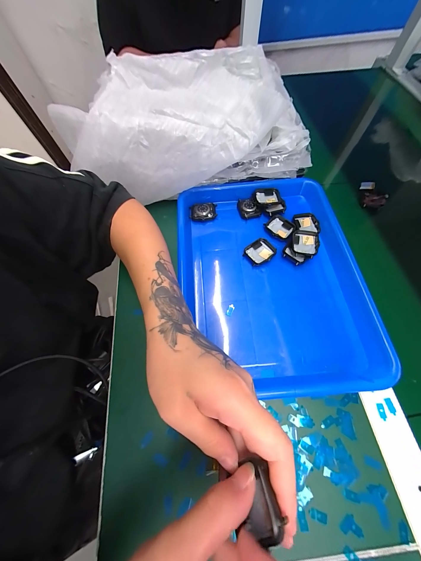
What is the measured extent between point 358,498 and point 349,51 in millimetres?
1622

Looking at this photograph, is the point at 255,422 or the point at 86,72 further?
the point at 86,72

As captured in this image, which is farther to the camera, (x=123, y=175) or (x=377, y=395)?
(x=123, y=175)

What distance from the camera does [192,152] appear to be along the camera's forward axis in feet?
0.975

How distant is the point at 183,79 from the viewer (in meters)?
0.273

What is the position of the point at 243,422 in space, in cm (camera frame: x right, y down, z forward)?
(2.0, 8.6, 12.2)

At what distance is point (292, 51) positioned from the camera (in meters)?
0.951

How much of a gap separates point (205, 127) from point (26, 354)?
377mm

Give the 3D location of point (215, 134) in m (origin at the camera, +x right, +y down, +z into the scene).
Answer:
(0.006, -0.205, 0.283)

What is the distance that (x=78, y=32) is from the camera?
0.845 metres

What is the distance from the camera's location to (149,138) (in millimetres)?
282

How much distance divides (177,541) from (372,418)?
23.7 centimetres

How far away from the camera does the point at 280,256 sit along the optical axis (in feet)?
1.025

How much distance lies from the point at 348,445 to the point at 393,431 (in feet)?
0.179

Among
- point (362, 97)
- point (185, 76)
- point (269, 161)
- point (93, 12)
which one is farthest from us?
point (93, 12)

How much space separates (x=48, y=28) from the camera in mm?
856

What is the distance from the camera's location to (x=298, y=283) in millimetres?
293

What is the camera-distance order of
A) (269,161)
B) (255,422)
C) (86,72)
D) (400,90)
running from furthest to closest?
(86,72) → (400,90) → (269,161) → (255,422)

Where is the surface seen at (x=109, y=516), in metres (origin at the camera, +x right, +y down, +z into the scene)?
(-0.100, 0.235, 0.201)

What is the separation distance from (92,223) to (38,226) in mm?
54

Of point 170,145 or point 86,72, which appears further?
point 86,72

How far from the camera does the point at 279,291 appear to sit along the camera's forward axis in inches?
11.62

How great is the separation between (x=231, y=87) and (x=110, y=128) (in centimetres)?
18.0
